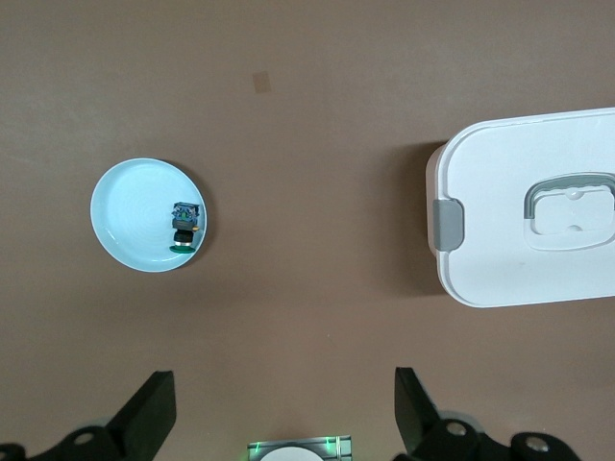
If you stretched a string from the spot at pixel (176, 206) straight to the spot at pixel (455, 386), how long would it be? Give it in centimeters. 58.8 cm.
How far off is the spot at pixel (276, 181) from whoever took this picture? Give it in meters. 0.602 m.
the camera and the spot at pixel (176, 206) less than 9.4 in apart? No.
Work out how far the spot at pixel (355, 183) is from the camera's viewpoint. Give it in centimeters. 60.3 cm.
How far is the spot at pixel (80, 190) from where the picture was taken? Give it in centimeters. 60.5 cm.
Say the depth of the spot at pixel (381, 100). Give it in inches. 22.6 in.
